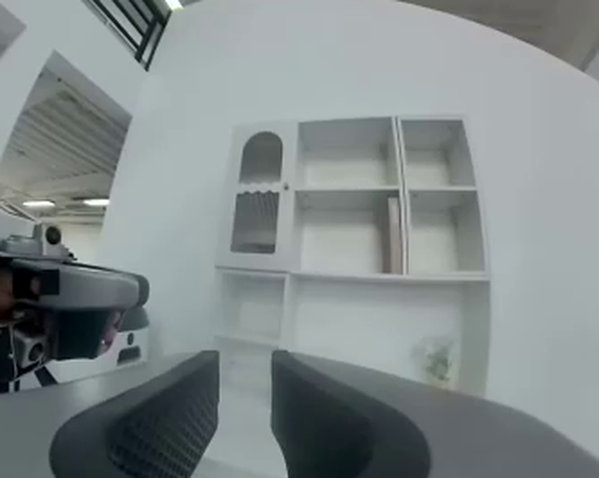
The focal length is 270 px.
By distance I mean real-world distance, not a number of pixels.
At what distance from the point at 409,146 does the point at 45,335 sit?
4.687 feet

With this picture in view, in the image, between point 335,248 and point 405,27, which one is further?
point 405,27

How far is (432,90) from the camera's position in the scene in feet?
4.43

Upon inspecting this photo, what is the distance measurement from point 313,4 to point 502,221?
1943 mm

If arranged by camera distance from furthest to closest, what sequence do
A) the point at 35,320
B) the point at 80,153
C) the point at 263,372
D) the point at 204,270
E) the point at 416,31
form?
1. the point at 80,153
2. the point at 416,31
3. the point at 204,270
4. the point at 263,372
5. the point at 35,320

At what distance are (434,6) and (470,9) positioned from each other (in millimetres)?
571

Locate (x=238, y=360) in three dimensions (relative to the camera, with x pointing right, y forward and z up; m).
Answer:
(-0.267, 1.180, -0.561)

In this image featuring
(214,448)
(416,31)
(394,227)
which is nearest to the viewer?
(214,448)

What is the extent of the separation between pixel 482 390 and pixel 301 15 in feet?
7.83

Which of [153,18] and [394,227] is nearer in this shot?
[394,227]

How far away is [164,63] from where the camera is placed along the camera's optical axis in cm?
178.0

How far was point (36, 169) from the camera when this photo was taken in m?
2.74

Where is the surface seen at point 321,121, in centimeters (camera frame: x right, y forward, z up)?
(10.4, 113.4, 51.3)

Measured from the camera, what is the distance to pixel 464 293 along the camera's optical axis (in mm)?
1078

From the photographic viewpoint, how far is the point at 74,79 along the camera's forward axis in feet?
4.03

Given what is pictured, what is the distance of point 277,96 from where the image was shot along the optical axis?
1.48m

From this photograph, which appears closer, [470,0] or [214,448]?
[214,448]

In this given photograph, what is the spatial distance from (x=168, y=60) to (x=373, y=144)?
1799 mm

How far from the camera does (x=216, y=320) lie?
1008mm

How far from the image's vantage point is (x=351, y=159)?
133.4 centimetres

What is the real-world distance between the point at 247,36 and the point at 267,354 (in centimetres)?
208.2

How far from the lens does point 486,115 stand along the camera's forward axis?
127.7cm

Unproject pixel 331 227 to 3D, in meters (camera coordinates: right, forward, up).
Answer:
(0.152, 1.279, 0.054)
